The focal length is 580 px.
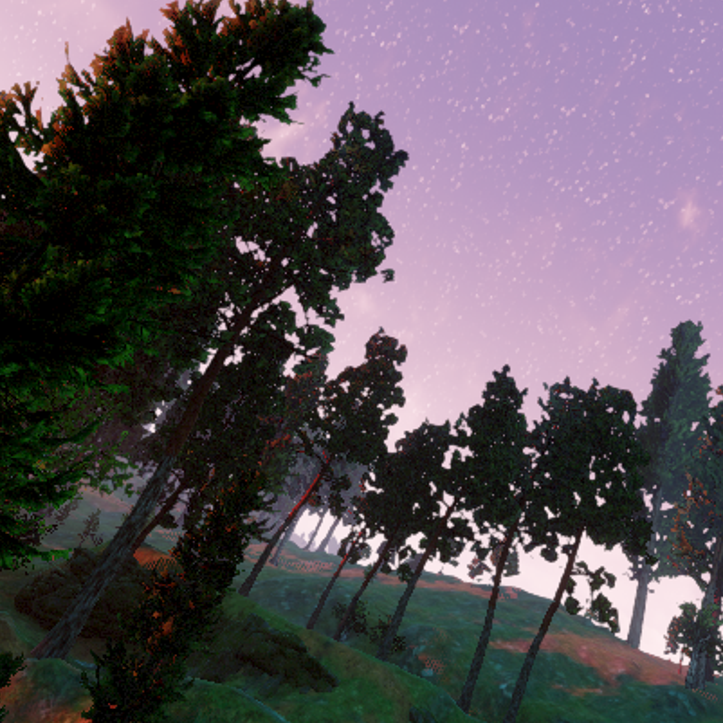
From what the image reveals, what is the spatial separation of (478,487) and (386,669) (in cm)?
1739

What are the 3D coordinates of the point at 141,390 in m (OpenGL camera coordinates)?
(-19.34, -2.11, -53.85)

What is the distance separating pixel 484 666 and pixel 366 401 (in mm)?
32066

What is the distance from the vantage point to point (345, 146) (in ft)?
187

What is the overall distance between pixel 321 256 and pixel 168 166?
149 feet

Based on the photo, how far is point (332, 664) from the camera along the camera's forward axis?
48.8 metres

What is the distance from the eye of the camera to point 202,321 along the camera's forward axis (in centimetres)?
5929

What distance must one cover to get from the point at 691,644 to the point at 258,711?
2330 inches

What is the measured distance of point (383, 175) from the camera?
59.8 metres

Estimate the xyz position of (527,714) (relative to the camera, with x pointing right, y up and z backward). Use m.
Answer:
(16.45, -33.82, -59.98)

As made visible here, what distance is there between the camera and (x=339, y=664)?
48.8 meters

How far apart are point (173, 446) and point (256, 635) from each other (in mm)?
17039

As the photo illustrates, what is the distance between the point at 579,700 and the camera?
6480cm

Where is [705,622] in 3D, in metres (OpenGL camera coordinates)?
(41.87, -31.10, -71.28)

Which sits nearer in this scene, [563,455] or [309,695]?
[309,695]

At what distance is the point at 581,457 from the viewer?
62326mm

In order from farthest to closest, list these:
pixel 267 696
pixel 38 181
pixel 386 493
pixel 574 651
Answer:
pixel 574 651, pixel 386 493, pixel 267 696, pixel 38 181

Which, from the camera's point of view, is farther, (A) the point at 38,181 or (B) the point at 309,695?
(B) the point at 309,695

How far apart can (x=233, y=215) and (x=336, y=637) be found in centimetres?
5457

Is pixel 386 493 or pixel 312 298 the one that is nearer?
pixel 312 298

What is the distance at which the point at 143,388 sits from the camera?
5375cm

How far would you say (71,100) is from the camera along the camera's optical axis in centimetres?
1024

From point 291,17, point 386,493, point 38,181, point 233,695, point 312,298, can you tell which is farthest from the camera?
point 386,493
